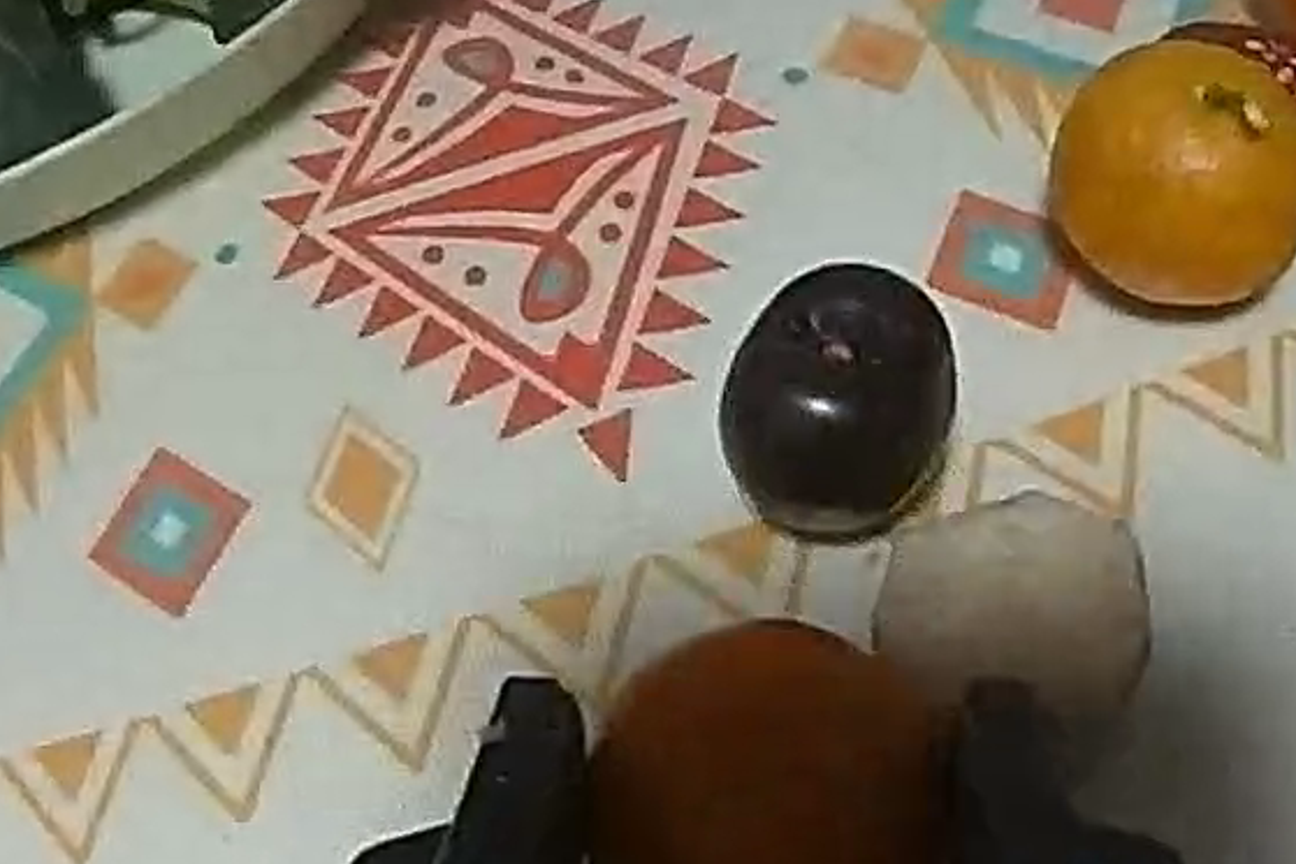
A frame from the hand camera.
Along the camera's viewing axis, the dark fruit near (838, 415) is 15 centimeters out.
